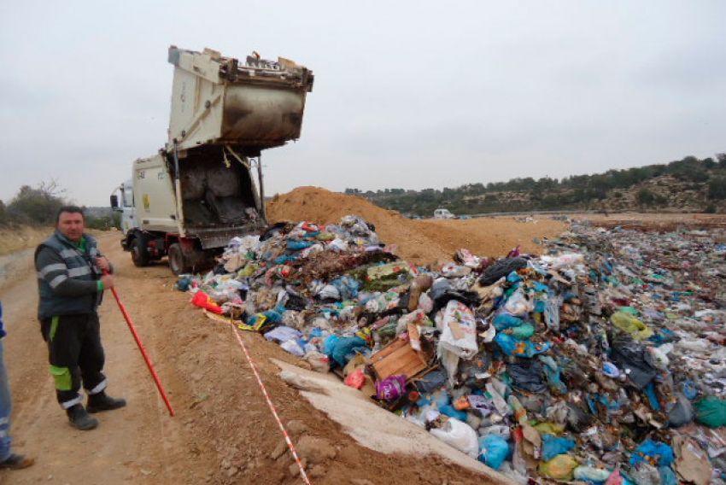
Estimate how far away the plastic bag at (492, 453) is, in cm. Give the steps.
Endpoints: (494, 433), (494, 469)
True span ≈ 30.5 cm
Span in the image = 469 − 433 = 36 px
Focal length ≈ 430 px
Depth = focal length × true span / span in the image = 430 × 30.5 / 36 = 364.3 cm
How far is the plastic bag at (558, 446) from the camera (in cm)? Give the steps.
Endpoints: (541, 446), (574, 446)
True span ≈ 28.4 cm
Span in the image = 574 − 541 = 33 px
Depth = focal length × true span / span in the image = 430 × 28.4 / 33 = 370.1 cm
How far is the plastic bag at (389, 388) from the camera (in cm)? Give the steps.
Endpoints: (375, 388), (406, 388)
True span ≈ 30.2 cm
Span in the image = 406 − 375 = 31 px
Depth = focal length × true span / span in the image = 430 × 30.2 / 31 = 418.9 cm
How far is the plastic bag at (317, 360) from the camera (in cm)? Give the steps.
Endpoints: (304, 356), (330, 367)
True span ≈ 32.3 cm
Span in the image = √((330 − 304)² + (367 − 356)²) = 28 px
Depth = focal length × true span / span in the image = 430 × 32.3 / 28 = 496.0 cm
